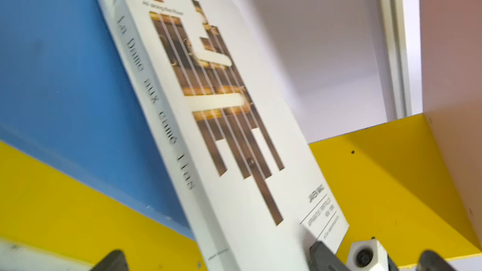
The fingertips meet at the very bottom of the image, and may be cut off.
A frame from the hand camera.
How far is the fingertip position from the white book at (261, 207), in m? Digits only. 0.128
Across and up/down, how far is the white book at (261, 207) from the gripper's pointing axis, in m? left 0.011, down 0.079
